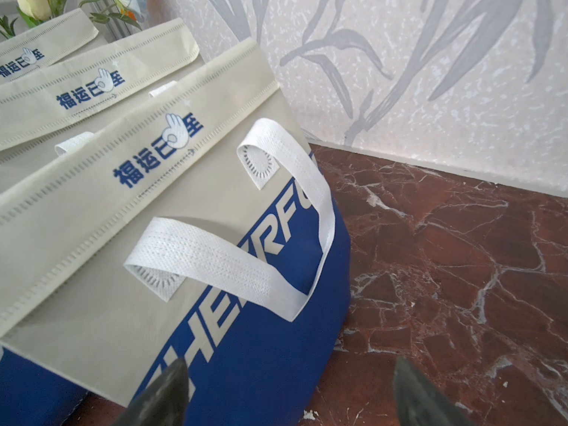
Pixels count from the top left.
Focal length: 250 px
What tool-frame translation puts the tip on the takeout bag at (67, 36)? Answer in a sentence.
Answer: It's 28.1 centimeters to the left, 14.6 centimeters up and 31.5 centimeters forward.
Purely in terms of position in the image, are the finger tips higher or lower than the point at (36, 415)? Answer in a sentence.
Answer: The finger tips are higher in the image.
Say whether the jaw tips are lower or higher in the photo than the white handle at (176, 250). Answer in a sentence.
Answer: In the photo, the jaw tips appear lower than the white handle at (176, 250).
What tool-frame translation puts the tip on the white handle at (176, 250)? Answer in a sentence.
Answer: It's 5.8 centimeters to the left, 2.0 centimeters up and 4.5 centimeters forward.
